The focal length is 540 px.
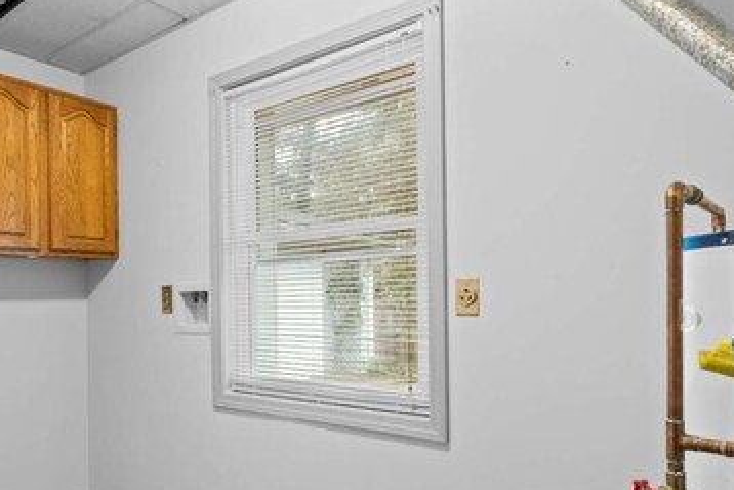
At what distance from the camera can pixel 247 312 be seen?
2450 millimetres

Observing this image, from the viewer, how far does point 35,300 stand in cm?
279

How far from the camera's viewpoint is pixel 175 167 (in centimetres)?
268

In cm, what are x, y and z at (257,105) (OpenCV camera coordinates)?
(-52, -63, 248)

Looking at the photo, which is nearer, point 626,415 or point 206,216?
point 626,415

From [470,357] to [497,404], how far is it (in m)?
0.17

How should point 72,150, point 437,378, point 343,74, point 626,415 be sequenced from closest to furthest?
point 626,415, point 437,378, point 343,74, point 72,150

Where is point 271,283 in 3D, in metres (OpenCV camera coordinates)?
(-0.45, 0.18, 2.41)

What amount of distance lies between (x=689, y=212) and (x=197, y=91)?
2092 mm

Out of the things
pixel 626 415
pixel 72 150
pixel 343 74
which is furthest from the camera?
pixel 72 150

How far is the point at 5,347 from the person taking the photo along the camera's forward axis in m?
2.61

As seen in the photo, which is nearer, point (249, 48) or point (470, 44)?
point (470, 44)

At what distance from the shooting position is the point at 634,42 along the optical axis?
1.66 meters

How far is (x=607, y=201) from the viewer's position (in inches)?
65.6

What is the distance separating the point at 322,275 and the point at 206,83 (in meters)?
1.13

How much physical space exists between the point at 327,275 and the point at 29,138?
165 cm

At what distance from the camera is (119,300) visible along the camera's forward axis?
2.87 meters

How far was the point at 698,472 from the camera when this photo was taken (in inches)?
39.5

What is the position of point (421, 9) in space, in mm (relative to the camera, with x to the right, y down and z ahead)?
(169, -810, 2013)

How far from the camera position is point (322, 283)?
227cm

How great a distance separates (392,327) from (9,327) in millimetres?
2105

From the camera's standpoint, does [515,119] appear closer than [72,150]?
Yes

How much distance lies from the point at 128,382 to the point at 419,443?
176cm
